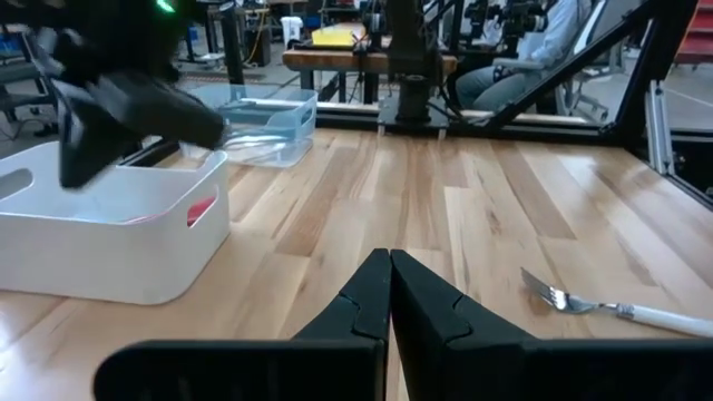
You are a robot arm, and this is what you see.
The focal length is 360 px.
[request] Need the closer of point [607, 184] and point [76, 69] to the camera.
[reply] point [76, 69]
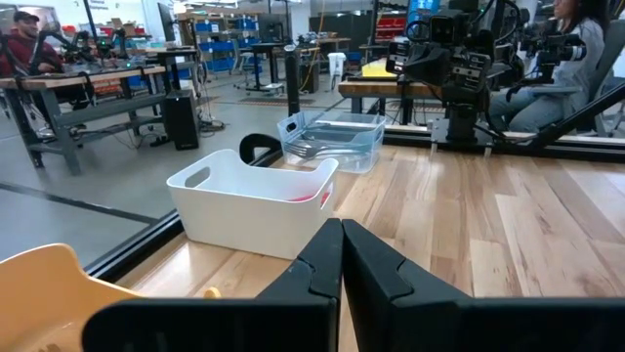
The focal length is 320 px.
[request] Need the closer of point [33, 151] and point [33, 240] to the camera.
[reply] point [33, 240]
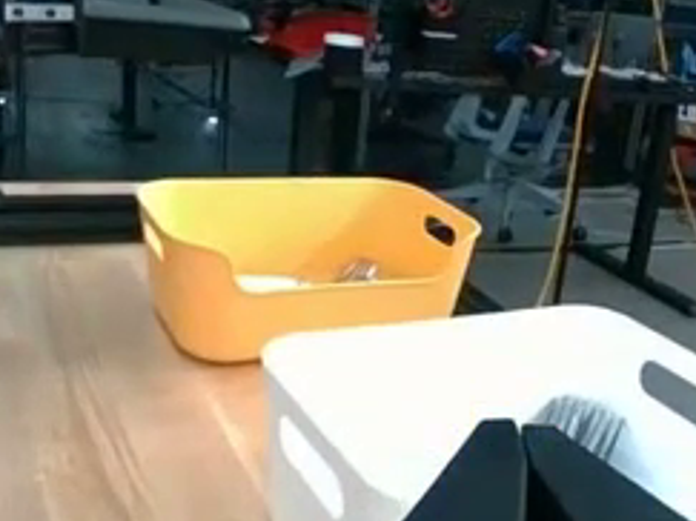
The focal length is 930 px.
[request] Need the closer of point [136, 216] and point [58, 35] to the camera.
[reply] point [58, 35]
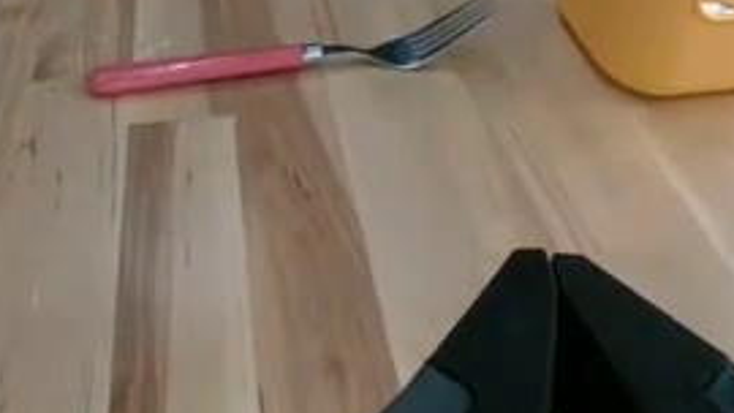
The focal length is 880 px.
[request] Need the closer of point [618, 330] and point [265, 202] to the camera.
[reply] point [618, 330]
